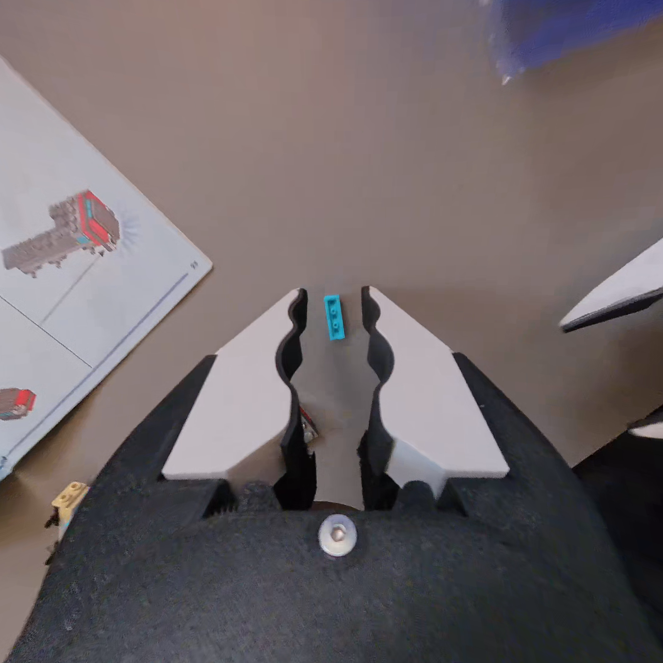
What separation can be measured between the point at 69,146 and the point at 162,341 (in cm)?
10.1

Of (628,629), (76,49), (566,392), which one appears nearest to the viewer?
(628,629)

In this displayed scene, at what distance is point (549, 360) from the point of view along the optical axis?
18.0cm

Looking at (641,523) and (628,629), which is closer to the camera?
(628,629)

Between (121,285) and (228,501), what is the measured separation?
0.484 ft

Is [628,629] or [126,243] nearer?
[628,629]

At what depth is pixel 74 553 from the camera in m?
0.05

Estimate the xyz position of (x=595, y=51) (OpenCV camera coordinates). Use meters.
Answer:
(0.115, -0.122, 0.131)

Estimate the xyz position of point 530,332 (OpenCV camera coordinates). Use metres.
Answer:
(0.113, 0.000, 0.174)

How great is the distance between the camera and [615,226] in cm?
15.5

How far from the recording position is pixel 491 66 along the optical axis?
0.13 metres

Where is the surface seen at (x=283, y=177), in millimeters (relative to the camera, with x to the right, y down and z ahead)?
(-23, -74, 149)

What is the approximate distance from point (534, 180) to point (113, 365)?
24.5 centimetres

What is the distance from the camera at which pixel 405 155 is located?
0.476ft

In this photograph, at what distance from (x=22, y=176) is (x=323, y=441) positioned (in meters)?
0.21

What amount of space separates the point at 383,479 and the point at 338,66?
22.5 cm

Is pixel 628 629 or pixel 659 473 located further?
pixel 659 473

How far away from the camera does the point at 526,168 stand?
0.15 meters

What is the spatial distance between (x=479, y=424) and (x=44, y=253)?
21.0cm

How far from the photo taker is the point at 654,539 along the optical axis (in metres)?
0.20

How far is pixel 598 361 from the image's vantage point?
180 millimetres

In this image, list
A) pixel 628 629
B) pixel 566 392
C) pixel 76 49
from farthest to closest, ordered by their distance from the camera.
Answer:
1. pixel 566 392
2. pixel 76 49
3. pixel 628 629

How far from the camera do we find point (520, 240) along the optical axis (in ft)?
0.52
